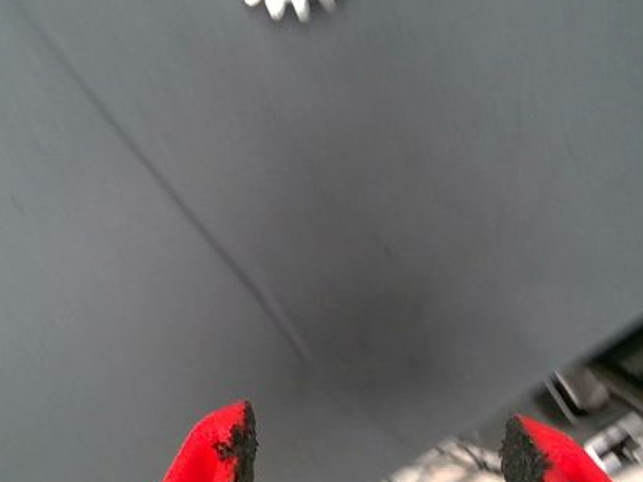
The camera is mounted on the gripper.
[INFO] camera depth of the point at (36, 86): 19.5 centimetres
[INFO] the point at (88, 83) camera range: 19.6 centimetres
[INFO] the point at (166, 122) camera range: 20.2 centimetres
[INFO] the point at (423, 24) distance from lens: 20.4 centimetres
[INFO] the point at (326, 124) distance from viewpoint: 20.9 centimetres
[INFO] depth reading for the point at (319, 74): 20.4 centimetres
